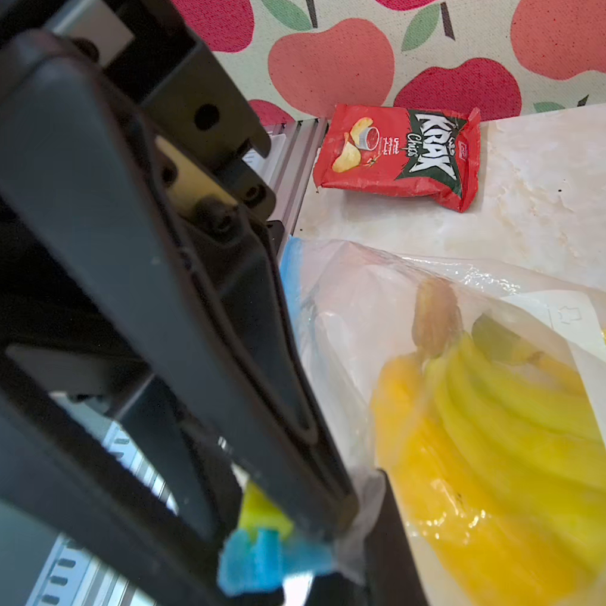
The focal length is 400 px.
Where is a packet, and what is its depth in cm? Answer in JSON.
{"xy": [391, 151], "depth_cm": 47.8}
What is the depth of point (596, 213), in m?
0.395
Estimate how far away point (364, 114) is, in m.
0.519
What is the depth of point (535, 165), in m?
0.456
